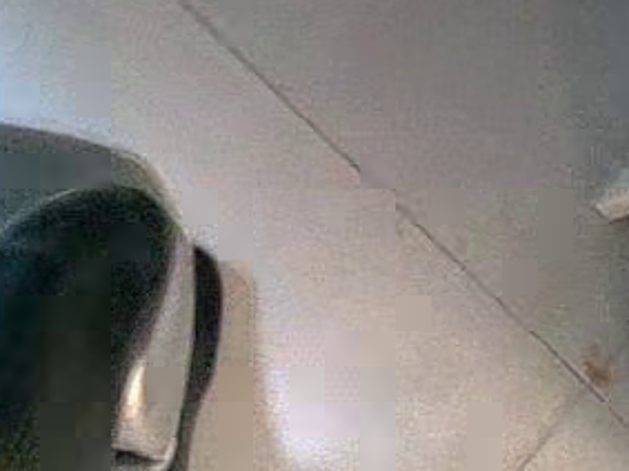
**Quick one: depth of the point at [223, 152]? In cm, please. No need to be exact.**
The camera is separated from the point at [223, 152] by 67 cm.

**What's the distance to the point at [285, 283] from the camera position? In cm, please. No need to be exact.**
In camera coordinates, the point at [285, 283] has a depth of 67 cm.

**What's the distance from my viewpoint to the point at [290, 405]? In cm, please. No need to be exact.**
The photo places the point at [290, 405] at a depth of 66 cm.

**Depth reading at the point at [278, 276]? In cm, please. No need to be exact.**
From the viewpoint of this photo, the point at [278, 276] is 67 cm away.

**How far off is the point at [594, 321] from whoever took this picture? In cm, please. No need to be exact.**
The photo places the point at [594, 321] at a depth of 67 cm.

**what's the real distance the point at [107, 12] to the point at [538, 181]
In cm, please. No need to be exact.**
The actual distance between the point at [107, 12] and the point at [538, 181] is close to 35 cm.

